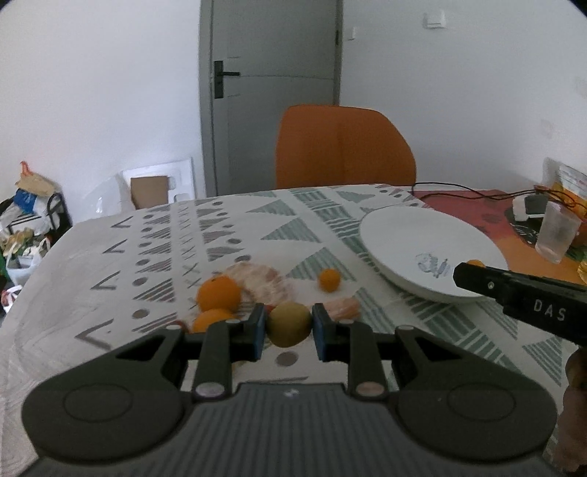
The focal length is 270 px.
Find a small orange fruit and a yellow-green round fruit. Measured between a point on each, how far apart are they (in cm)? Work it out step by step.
Small orange fruit: at (329, 280), depth ≈ 28.5 cm
Yellow-green round fruit: at (289, 324), depth ≈ 13.3 cm
Difference in the image plane ≈ 4.2 cm
Depth difference = 28.5 − 13.3 = 15.2 cm
Total distance = √(difference in the image plane² + depth difference²) = √(4.2² + 15.2²) = 15.8 cm
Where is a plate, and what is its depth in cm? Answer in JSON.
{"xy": [396, 235], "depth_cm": 36.4}
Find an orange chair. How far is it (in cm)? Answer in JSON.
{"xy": [343, 147], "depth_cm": 81.4}
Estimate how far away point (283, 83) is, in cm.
147.4
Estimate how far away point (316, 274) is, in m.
0.311
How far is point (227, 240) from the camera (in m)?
0.362
